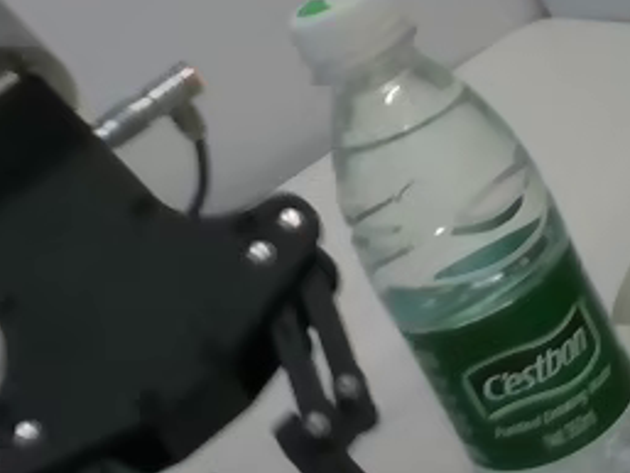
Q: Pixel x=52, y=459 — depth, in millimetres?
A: Along the camera's viewing axis, pixel x=52, y=459 is 329 millimetres out.
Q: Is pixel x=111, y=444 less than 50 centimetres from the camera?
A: yes
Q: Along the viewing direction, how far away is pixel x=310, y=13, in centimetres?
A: The z-distance from the camera to pixel x=310, y=13 is 40.8 centimetres.
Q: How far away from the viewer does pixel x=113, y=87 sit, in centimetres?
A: In camera coordinates, pixel x=113, y=87 has a depth of 84.7 centimetres.
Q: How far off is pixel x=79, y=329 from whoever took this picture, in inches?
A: The distance between the lens and pixel x=79, y=329 is 13.5 inches.
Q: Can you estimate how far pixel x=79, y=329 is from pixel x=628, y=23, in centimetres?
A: The distance of pixel x=628, y=23 from pixel x=79, y=329 is about 56.1 centimetres.
